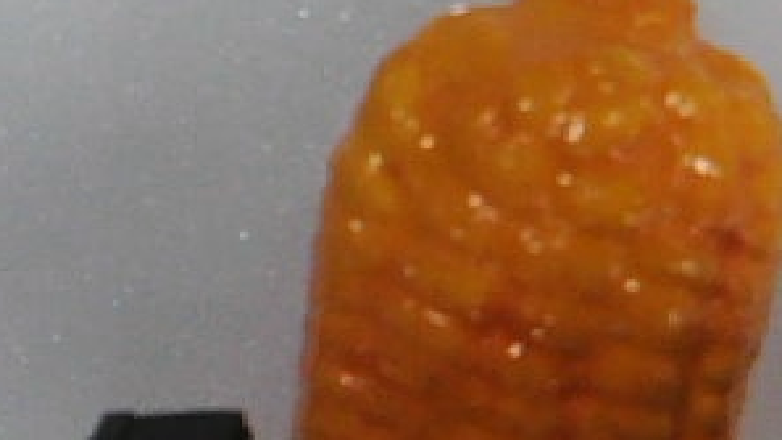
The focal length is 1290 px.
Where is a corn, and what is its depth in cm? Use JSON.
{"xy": [562, 193], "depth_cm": 10.7}
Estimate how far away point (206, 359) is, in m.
0.163
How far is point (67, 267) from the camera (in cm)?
16.6
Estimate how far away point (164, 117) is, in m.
0.163
